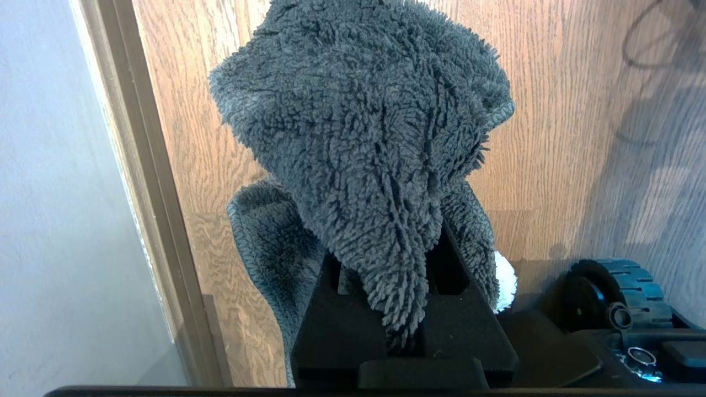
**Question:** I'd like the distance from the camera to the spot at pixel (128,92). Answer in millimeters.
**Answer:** The camera is 401 mm from the spot at pixel (128,92).

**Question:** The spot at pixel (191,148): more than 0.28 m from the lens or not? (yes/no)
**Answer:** yes

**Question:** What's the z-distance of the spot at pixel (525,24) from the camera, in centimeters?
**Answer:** About 41.8 cm from the camera.

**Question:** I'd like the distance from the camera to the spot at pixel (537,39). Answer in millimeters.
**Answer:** Its depth is about 424 mm.

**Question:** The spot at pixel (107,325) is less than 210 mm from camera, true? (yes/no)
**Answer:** no

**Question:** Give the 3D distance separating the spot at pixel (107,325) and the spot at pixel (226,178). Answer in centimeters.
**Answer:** Straight line: 22.0 cm.

